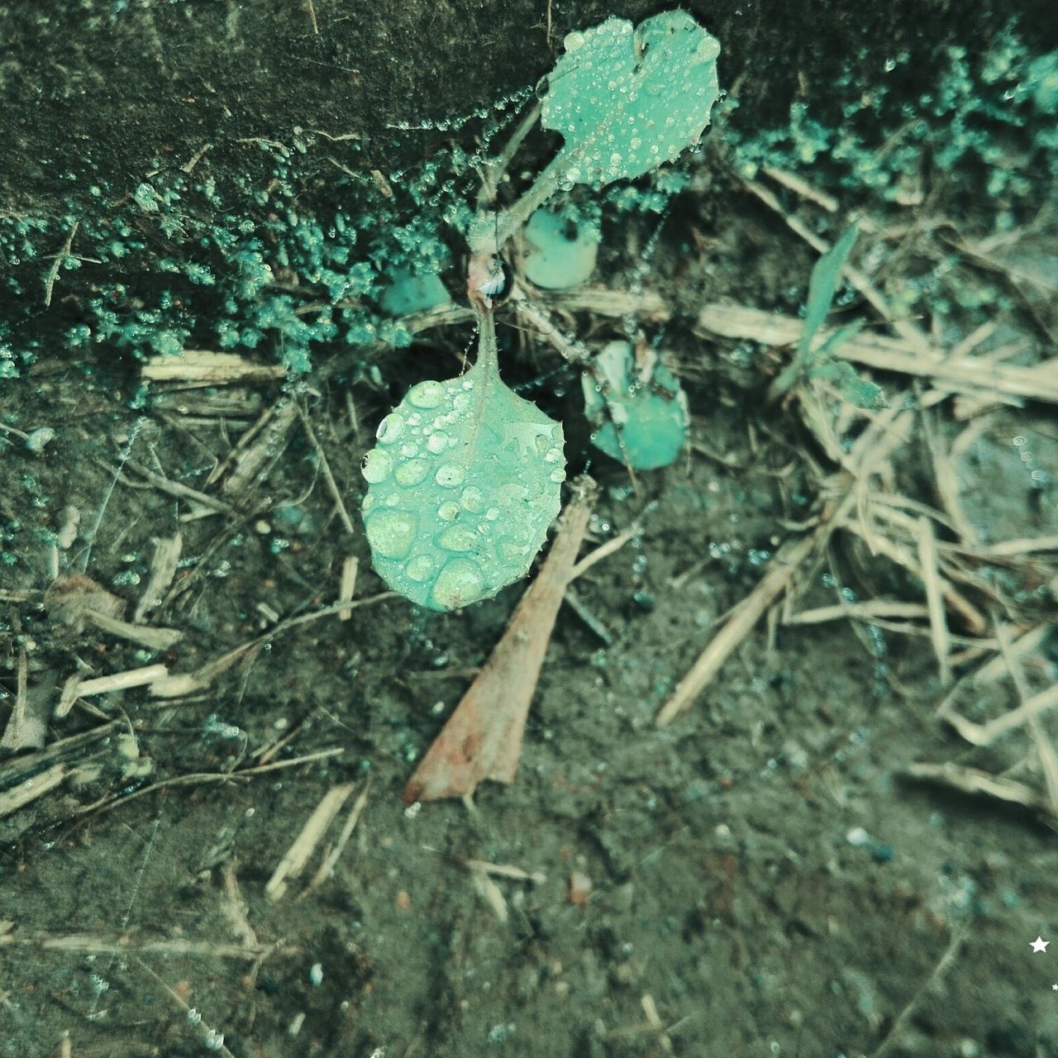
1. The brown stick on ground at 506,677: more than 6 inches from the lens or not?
no
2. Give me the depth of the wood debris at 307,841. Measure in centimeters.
11.0
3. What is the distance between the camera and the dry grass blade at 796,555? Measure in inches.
4.8
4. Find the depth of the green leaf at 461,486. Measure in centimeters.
10.2
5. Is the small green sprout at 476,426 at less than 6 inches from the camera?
yes
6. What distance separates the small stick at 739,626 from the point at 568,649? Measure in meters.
0.018
